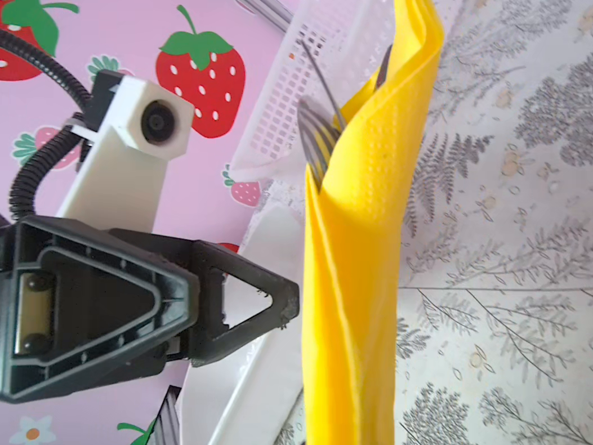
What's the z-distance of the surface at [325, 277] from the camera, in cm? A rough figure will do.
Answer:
The surface at [325, 277] sits about 7 cm away.
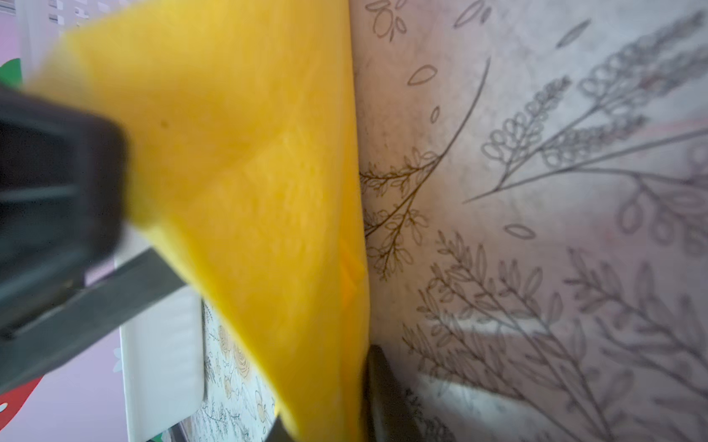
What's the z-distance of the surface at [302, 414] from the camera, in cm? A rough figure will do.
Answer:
The surface at [302, 414] sits about 7 cm away.
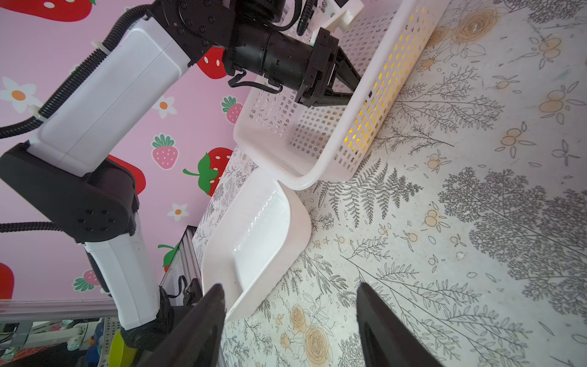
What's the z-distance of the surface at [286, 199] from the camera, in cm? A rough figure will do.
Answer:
The surface at [286, 199] sits about 29 cm away.
